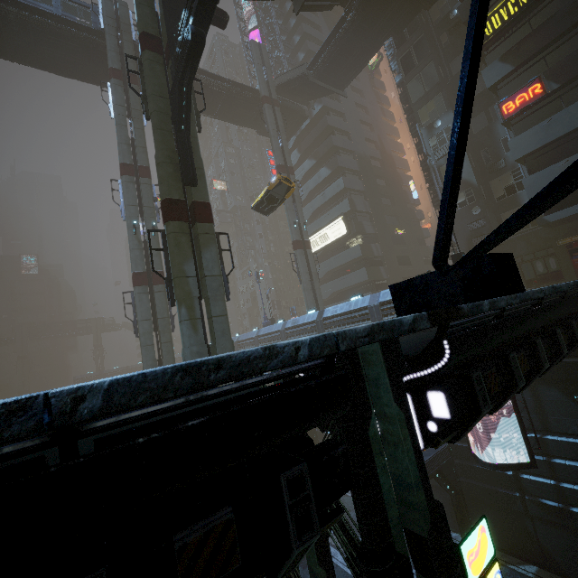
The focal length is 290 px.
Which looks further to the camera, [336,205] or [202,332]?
[336,205]

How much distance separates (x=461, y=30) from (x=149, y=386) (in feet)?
121

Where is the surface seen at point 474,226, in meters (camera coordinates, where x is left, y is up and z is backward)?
(-15.27, 5.16, -23.78)

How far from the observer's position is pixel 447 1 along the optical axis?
26.1 m

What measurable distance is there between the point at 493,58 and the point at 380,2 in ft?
35.5

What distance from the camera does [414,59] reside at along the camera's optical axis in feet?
89.7

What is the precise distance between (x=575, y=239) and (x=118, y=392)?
93.6 ft

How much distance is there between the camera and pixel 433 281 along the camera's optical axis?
2123 millimetres

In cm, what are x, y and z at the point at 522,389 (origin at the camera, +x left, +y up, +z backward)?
(-459, -198, -569)

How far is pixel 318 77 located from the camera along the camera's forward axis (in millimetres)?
30438

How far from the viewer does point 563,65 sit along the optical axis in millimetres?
18094

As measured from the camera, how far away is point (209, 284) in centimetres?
1279

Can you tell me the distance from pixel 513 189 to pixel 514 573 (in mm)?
24385

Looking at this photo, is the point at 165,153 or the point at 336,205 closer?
the point at 165,153

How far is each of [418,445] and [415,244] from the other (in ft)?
140

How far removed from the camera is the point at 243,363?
1.29 meters

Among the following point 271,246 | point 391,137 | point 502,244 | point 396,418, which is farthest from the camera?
point 271,246

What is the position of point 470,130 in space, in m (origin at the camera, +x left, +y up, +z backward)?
(-15.85, 13.81, -25.17)

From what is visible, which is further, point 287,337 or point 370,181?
point 370,181

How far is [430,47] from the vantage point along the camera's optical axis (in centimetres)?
2605

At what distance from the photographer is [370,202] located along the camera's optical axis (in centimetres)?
3838

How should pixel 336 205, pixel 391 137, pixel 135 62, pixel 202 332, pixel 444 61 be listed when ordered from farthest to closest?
pixel 391 137 > pixel 336 205 > pixel 135 62 > pixel 444 61 > pixel 202 332

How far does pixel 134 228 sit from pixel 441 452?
81.0 feet
